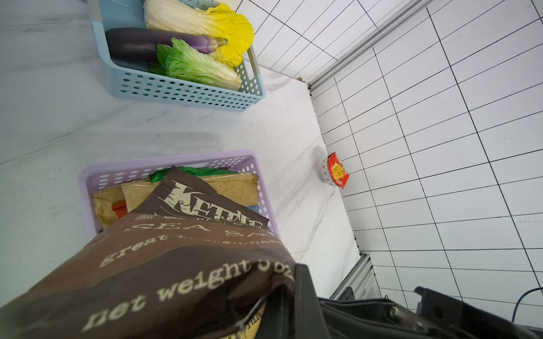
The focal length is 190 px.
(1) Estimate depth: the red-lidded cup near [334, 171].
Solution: 0.644 m
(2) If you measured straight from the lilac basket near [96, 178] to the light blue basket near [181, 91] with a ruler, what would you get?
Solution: 0.195 m
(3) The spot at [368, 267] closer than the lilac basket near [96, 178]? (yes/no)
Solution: no
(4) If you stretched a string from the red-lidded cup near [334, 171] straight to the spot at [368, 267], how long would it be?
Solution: 0.394 m
